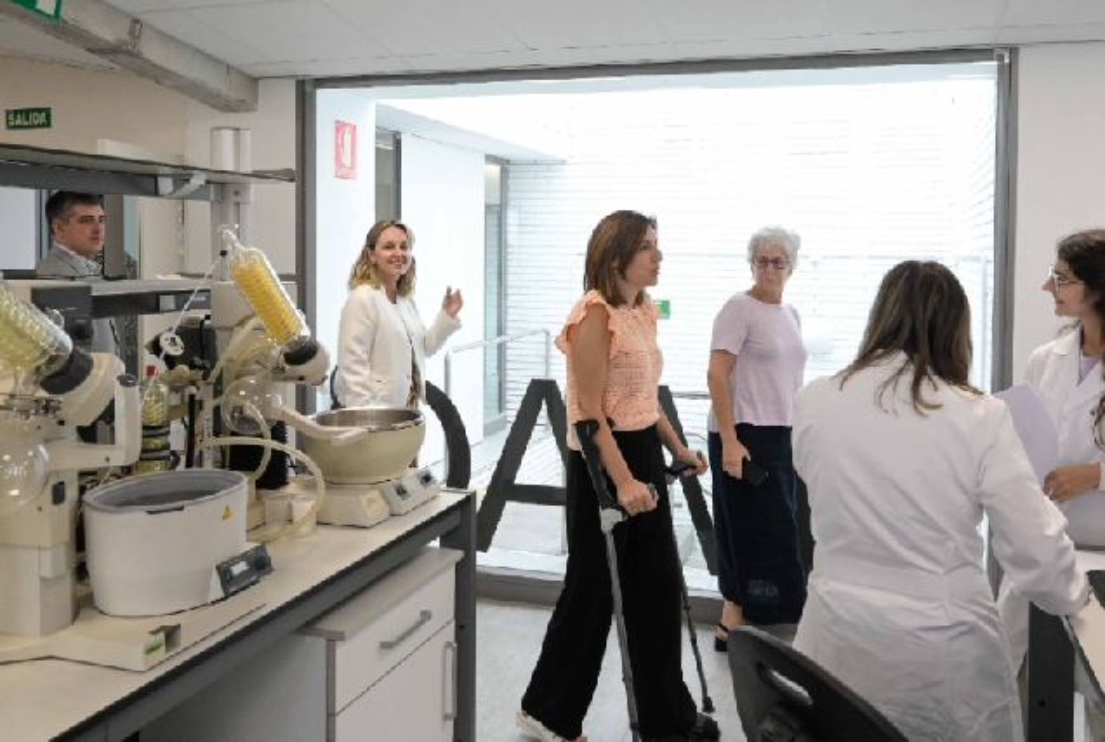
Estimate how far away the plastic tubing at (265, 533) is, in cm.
214.5
